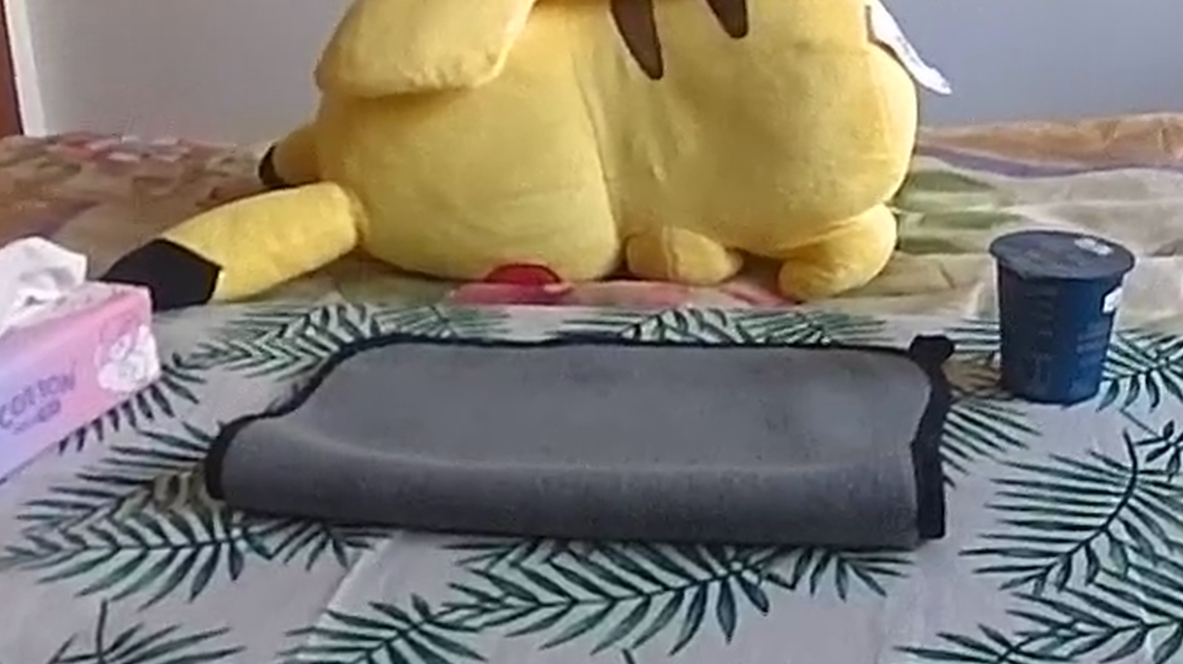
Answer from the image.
**Question:** Panning which way, left or right, would bring the dark cup through the centre of the view before it exits?
**Answer:** right

**Question:** Starting at the middle of the photo, does the path to the dark cup head towards or away from the right border?
**Answer:** towards

